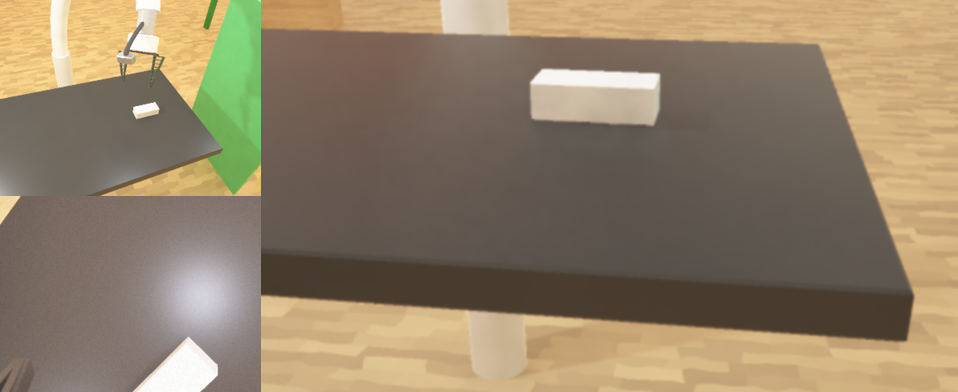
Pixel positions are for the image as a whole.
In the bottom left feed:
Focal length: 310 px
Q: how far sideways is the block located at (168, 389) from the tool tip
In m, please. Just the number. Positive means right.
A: 0.01
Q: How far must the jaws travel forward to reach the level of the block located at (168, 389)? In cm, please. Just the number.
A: 10
